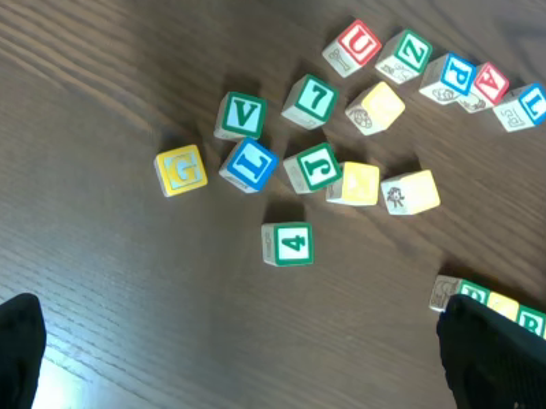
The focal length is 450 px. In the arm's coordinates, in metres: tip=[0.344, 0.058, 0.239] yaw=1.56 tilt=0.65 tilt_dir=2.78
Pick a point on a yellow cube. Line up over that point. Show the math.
Yellow cube: pixel (352, 190)
Where the gripper would land: (151, 255)
Gap right in the picture: about 0.147 m
Gap up in the picture: about 0.050 m
Picture right, in the arm's axes = (cos(yaw), sin(yaw)) = (cos(1.56), sin(1.56)) = (0.011, 1.000)
Picture up, in the arm's axes = (-sin(yaw), cos(yaw)) = (-1.000, 0.011)
Move = gap right * picture right + gap up * picture up = 0.147 * (0.011, 1.000) + 0.050 * (-1.000, 0.011) = (-0.048, 0.148) m
New position = tip + move = (0.344, 0.058) + (-0.048, 0.148) = (0.296, 0.206) m
Distance to move = sqrt((-0.048)^2 + 0.148^2) = 0.156 m
Lined up to begin with (within 0.02 m)? 0.156 >= 0.02, so no
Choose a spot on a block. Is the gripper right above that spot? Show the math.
Block: pixel (377, 108)
Where the gripper would land: (151, 255)
Gap right in the picture: about 0.171 m
Gap up in the picture: about 0.117 m
Picture right, in the arm's axes = (cos(yaw), sin(yaw)) = (cos(1.56), sin(1.56)) = (0.011, 1.000)
Picture up, in the arm's axes = (-sin(yaw), cos(yaw)) = (-1.000, 0.011)
Move = gap right * picture right + gap up * picture up = 0.171 * (0.011, 1.000) + 0.117 * (-1.000, 0.011) = (-0.115, 0.172) m
New position = tip + move = (0.344, 0.058) + (-0.115, 0.172) = (0.229, 0.230) m
Distance to move = sqrt((-0.115)^2 + 0.172^2) = 0.207 m
Lined up (within 0.02 m)? 0.207 >= 0.02, so no
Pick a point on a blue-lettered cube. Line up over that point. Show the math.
Blue-lettered cube: pixel (252, 162)
Where the gripper would land: (151, 255)
Gap right in the picture: about 0.067 m
Gap up in the picture: about 0.069 m
Picture right, in the arm's axes = (cos(yaw), sin(yaw)) = (cos(1.56), sin(1.56)) = (0.011, 1.000)
Picture up, in the arm's axes = (-sin(yaw), cos(yaw)) = (-1.000, 0.011)
Move = gap right * picture right + gap up * picture up = 0.067 * (0.011, 1.000) + 0.069 * (-1.000, 0.011) = (-0.068, 0.068) m
New position = tip + move = (0.344, 0.058) + (-0.068, 0.068) = (0.276, 0.126) m
Distance to move = sqrt((-0.068)^2 + 0.068^2) = 0.096 m
Lined up to begin with (within 0.02 m)? 0.096 >= 0.02, so no
